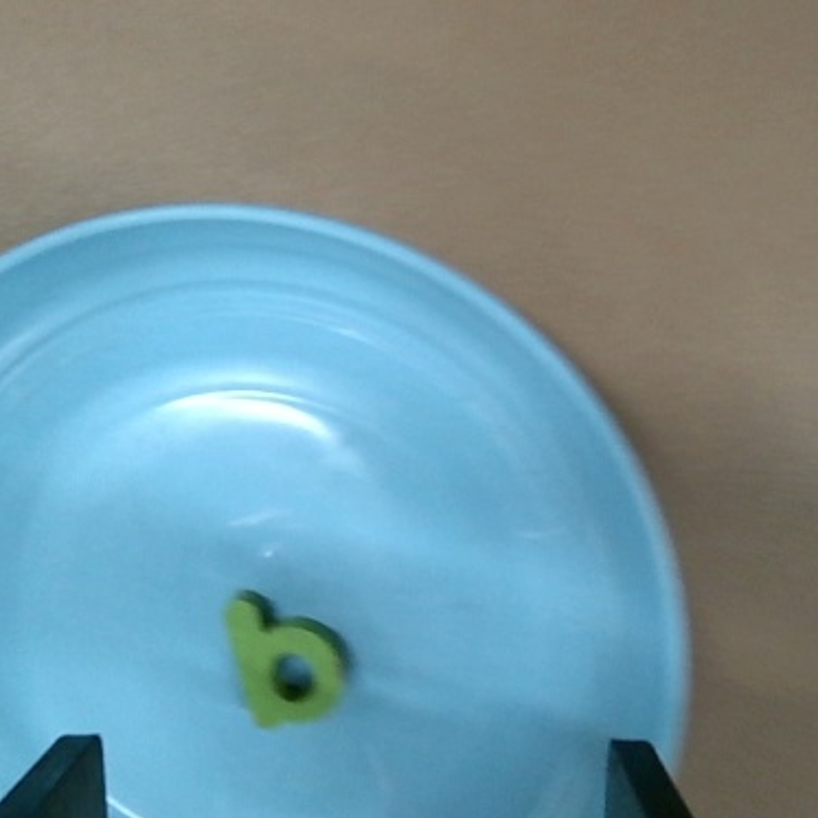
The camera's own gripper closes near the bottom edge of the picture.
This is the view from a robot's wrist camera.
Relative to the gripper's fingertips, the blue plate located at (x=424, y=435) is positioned 1.4 cm right, 6.6 cm up and 3.1 cm forward.
